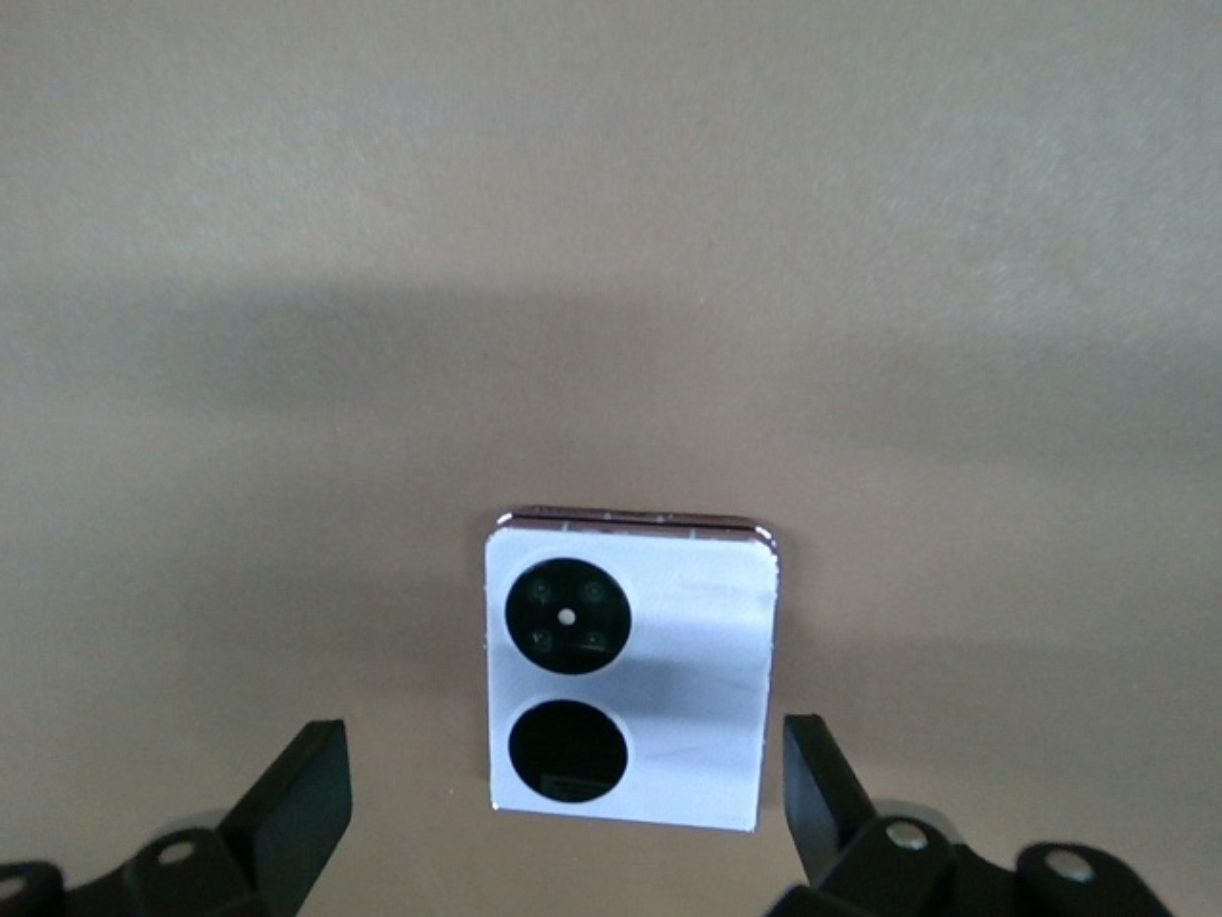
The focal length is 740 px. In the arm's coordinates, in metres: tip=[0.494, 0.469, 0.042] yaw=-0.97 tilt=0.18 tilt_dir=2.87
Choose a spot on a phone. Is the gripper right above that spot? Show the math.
Phone: pixel (631, 619)
Going straight down, the gripper lands at: (584, 676)
Offset right in the picture ~ 0.012 m
Offset up in the picture ~ 0.016 m
Picture right, in the arm's axes = (cos(yaw), sin(yaw)) = (cos(-0.97), sin(-0.97)) = (0.565, -0.825)
Picture up, in the arm's axes = (-sin(yaw), cos(yaw)) = (0.825, 0.565)
Move = offset right * picture right + offset up * picture up = 0.012 * (0.565, -0.825) + 0.016 * (0.825, 0.565) = (0.020, -0.001) m
Target = tip + move = (0.494, 0.469) + (0.020, -0.001) = (0.514, 0.468) m
Distance to move = sqrt(0.020**2 + (-0.001)**2) = 0.02002 m
Lined up (within 0.02 m)? 0.02002 >= 0.02, so no
